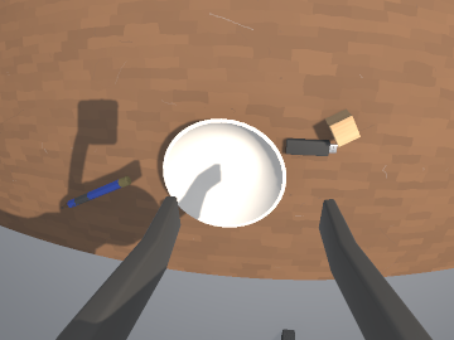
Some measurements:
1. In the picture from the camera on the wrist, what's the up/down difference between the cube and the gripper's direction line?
up by 4 millimetres
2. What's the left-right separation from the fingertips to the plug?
right by 50 millimetres
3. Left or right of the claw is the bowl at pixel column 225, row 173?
left
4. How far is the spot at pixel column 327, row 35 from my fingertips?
157 millimetres
